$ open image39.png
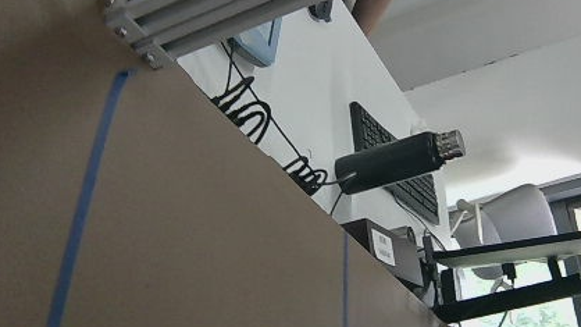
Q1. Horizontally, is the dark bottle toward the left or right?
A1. right

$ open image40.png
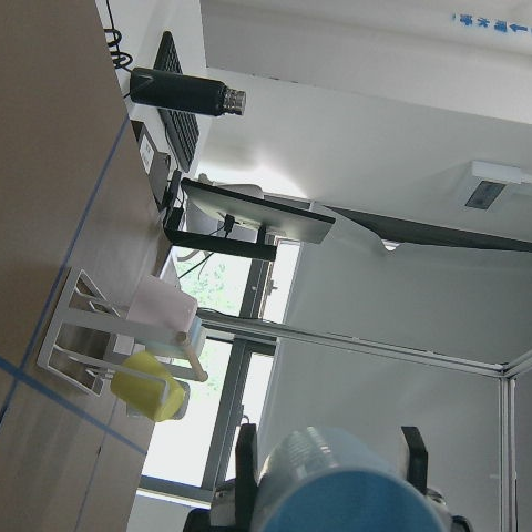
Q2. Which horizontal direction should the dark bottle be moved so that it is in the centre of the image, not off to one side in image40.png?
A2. right

